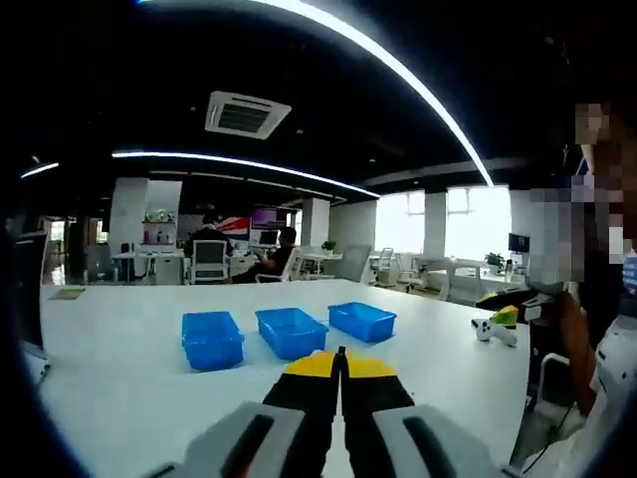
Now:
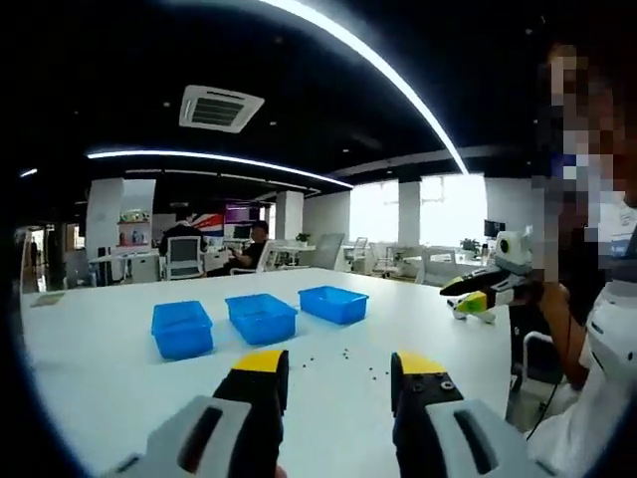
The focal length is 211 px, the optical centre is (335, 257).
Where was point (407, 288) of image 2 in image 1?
[433, 306]
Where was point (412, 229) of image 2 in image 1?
[437, 241]
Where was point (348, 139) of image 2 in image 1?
[375, 149]
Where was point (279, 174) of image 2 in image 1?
[305, 182]
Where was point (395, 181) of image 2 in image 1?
[421, 192]
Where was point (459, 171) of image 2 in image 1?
[484, 183]
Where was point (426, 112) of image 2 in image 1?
[451, 122]
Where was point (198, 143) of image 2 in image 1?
[225, 149]
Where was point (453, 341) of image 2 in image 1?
[476, 363]
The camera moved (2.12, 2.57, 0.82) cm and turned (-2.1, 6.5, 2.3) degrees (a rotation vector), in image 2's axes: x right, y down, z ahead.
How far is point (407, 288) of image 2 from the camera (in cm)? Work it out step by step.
In image 1: (433, 306)
Lens distortion: too large to triangulate
Depth ≈ 87.3 cm
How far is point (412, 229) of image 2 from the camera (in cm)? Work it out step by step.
In image 1: (437, 241)
Lens distortion: too large to triangulate
Depth ≈ 458.3 cm
